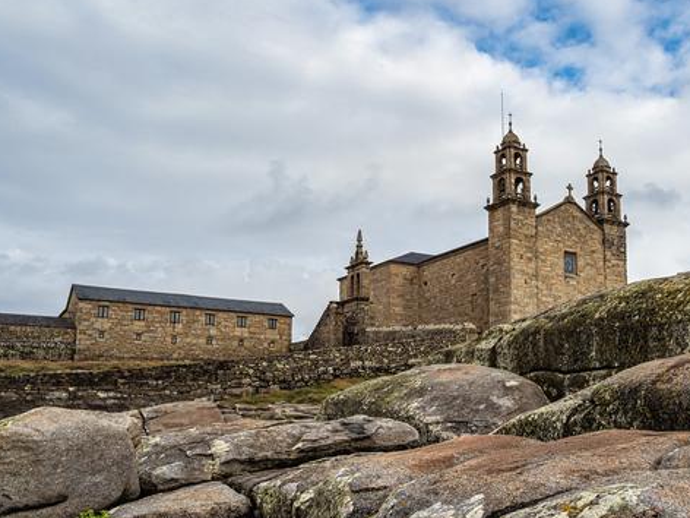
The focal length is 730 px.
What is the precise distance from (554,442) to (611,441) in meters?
0.60

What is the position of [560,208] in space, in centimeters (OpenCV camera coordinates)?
(1639, -383, 5440)

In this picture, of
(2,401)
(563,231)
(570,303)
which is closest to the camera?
(570,303)

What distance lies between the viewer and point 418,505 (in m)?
4.77

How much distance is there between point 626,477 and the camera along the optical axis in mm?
3973

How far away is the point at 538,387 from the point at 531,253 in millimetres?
42337

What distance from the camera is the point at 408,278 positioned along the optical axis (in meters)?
61.2

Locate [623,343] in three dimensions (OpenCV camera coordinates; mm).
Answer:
(3788, 1145, 9661)

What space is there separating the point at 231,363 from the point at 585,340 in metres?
17.3

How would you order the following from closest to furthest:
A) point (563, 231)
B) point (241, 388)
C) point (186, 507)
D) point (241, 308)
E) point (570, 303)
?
point (186, 507) → point (570, 303) → point (241, 388) → point (563, 231) → point (241, 308)

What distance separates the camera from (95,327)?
61.7 m

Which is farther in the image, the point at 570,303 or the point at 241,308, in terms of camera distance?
the point at 241,308

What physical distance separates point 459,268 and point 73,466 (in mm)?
49169

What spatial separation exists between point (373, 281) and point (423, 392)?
2030 inches

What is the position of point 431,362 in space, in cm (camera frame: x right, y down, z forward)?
(189, 223, 1564)

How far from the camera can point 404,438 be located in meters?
9.69

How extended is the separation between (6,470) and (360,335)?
155 feet

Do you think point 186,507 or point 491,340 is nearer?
point 186,507

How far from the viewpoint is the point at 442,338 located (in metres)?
32.4

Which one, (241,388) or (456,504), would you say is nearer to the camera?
(456,504)

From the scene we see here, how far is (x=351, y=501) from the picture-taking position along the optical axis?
19.5 feet

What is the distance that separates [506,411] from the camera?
31.6 ft

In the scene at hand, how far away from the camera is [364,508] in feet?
18.9
